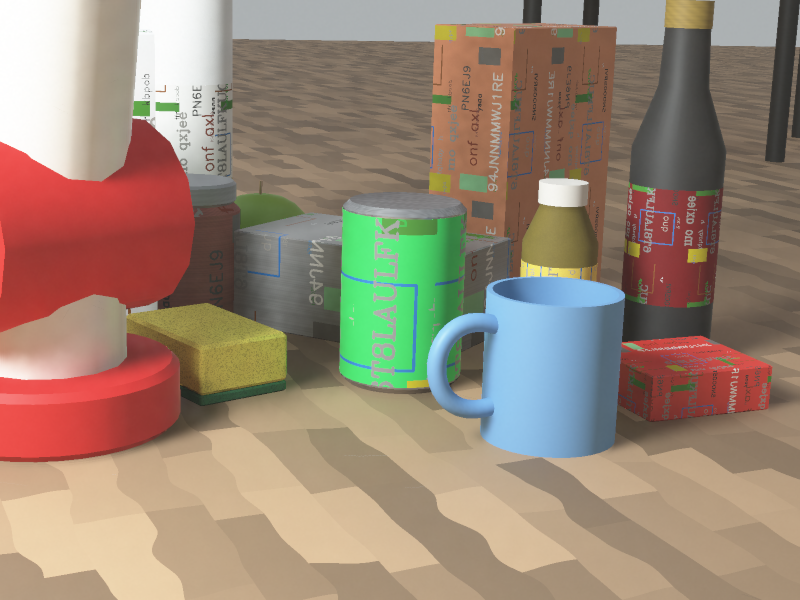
In this image, the depth of the point at (645, 199) is roughly 848 mm.
From the lens, the box at (520, 120) is about 948 mm away.
Of the two, the point at (379, 159) and the can at (399, 287), the farther is the point at (379, 159).
Between the bottle at (675, 189) and the mug at (541, 366), the one that lies farther from the camera is the bottle.
Judging by eye, the point at (1, 104) is 641 mm from the camera.
The can at (399, 287) lies at a distance from the bottle at (675, 189) of about 195 mm.
The estimated depth of the point at (210, 328) from the camera is 785 mm.
Judging by eye, the point at (133, 320) is 805 mm from the camera.
